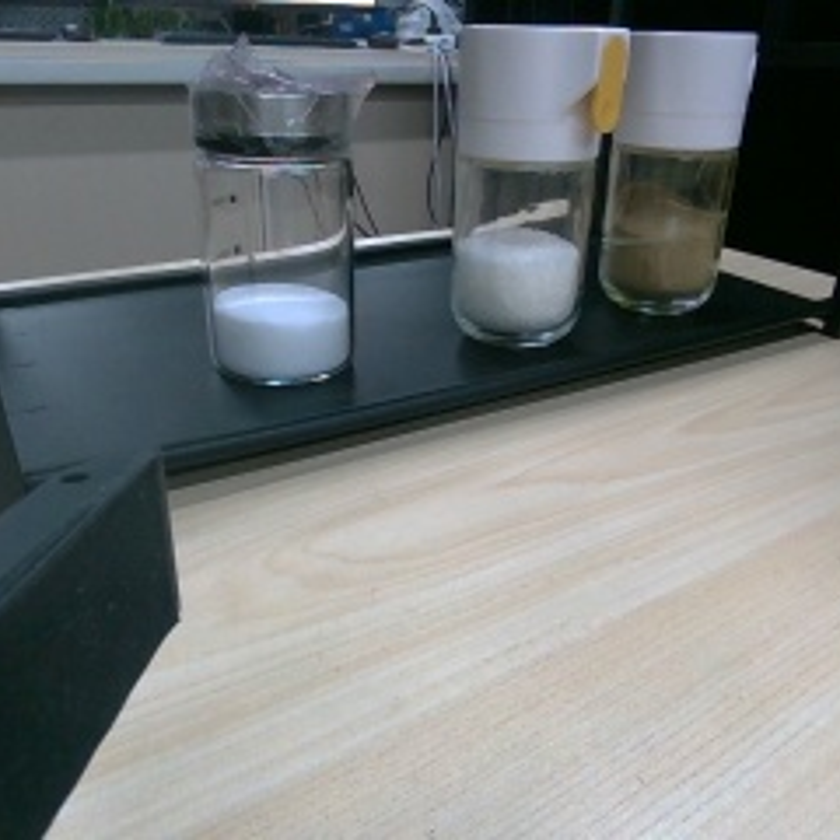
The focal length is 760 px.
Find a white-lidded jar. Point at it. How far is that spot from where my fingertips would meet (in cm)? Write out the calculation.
Where the fingertips would meet: pixel (523, 463), depth ~ 11.2 cm
White-lidded jar: pixel (540, 71), depth ~ 27.9 cm
Forward = object depth - fingertip depth = 27.9 - 11.2 = 16.7 cm
Right of the fingertips ~ 2.2 cm
Down from the fingertips ~ -13.5 cm
Total distance = sqrt(forward**2 + right**2 + down**2) = sqrt(16.7**2 + 2.2**2 + (-13.5)**2) = 21.6 cm
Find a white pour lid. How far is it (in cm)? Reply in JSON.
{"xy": [687, 82], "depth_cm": 32.8}
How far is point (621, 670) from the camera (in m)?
0.18
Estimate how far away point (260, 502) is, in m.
0.24
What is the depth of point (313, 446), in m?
0.28
